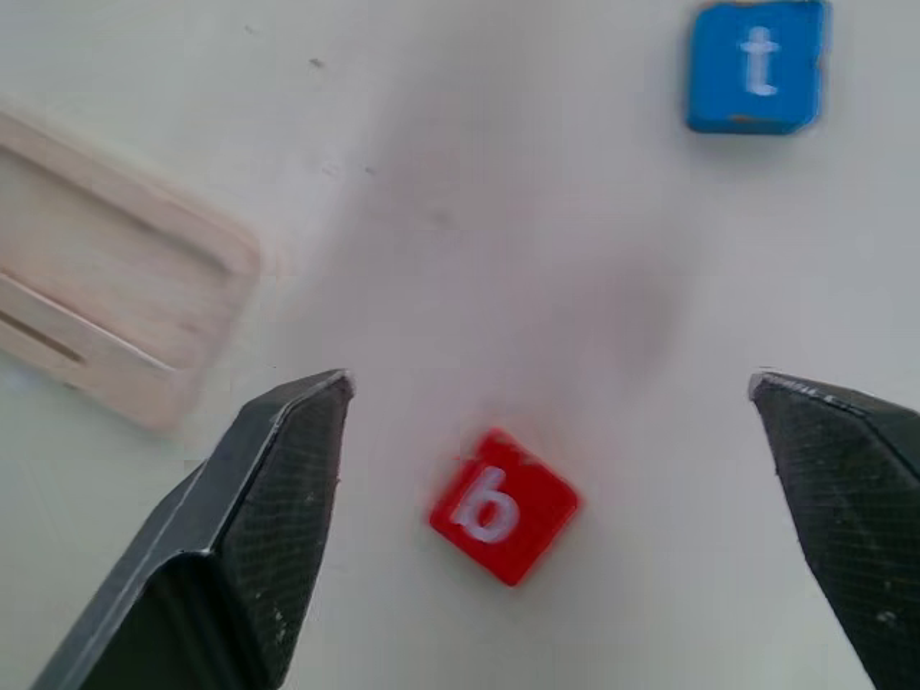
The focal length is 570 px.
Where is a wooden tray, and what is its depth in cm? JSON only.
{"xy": [125, 281], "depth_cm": 15.6}
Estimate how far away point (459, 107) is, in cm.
15.5
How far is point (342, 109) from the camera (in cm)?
15.6
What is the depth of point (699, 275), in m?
0.15
